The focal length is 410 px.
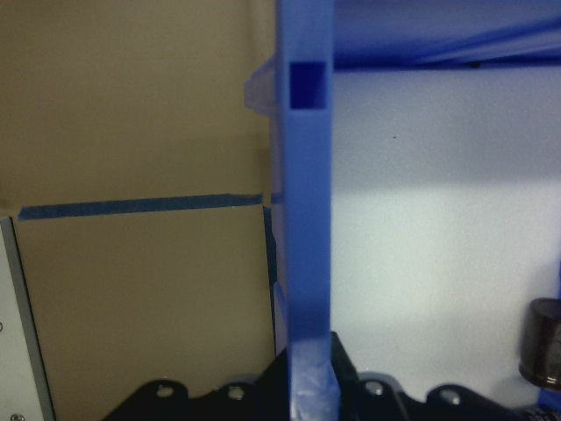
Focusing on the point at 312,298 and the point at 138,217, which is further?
the point at 138,217

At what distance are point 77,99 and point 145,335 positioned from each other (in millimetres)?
186

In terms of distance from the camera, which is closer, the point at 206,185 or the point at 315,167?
the point at 315,167

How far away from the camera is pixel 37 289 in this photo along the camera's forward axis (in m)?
0.314

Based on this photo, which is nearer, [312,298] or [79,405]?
[312,298]

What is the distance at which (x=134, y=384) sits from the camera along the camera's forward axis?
33.3 cm

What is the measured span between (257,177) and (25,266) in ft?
0.624

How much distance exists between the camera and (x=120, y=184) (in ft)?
0.985

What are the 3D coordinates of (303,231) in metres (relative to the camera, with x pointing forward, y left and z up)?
(0.108, -0.005, -0.006)

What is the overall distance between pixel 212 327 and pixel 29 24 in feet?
0.838

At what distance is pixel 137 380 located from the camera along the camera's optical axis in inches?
13.08

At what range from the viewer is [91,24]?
279mm

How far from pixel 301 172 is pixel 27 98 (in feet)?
0.886

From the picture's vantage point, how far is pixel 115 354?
327mm

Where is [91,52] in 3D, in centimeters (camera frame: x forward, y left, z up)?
(28.2, 13.4, 11.0)

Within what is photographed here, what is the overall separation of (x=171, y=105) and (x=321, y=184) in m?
0.219

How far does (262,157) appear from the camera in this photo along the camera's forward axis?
0.301 meters

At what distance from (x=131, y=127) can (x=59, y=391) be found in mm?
226

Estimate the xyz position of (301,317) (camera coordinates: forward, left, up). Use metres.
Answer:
(0.115, -0.005, -0.031)

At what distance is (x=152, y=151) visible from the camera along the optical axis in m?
0.296

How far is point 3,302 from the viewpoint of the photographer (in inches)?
12.24
